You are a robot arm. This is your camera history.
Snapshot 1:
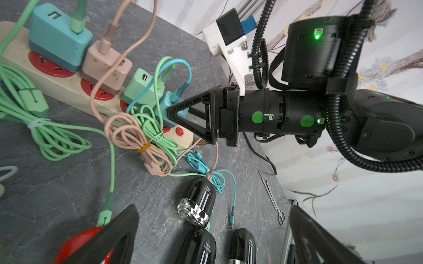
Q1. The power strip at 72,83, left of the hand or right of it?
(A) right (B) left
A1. (B) left

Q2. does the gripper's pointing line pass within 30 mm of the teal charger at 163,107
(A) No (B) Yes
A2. (A) No

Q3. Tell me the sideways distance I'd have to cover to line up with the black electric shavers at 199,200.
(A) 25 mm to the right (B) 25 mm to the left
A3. (B) 25 mm to the left

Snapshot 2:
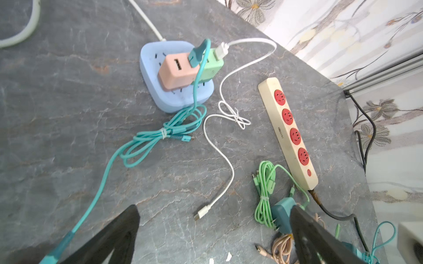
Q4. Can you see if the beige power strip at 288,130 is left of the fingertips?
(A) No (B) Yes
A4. (A) No

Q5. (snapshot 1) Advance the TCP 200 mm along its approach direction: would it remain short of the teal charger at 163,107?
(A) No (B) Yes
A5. (A) No

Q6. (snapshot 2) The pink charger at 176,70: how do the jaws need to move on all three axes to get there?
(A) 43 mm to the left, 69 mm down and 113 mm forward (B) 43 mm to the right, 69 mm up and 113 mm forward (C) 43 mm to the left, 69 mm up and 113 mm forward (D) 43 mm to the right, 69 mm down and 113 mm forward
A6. (C) 43 mm to the left, 69 mm up and 113 mm forward

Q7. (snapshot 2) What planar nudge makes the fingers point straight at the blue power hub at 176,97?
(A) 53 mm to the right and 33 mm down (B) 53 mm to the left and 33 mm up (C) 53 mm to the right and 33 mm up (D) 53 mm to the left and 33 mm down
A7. (B) 53 mm to the left and 33 mm up

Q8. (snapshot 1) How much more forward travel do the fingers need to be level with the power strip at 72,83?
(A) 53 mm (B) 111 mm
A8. (B) 111 mm

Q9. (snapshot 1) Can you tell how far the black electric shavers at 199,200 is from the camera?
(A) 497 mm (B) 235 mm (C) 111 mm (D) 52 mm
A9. (B) 235 mm

